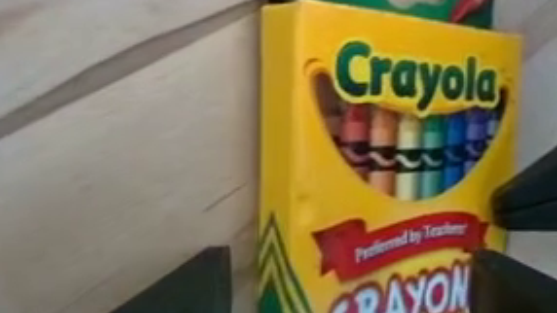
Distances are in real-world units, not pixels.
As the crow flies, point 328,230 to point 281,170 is 0.6 inches.
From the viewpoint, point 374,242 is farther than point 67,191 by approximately 1.1 inches.
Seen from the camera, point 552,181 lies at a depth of 5.8 inches.
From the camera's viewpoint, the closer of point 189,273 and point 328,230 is point 189,273.
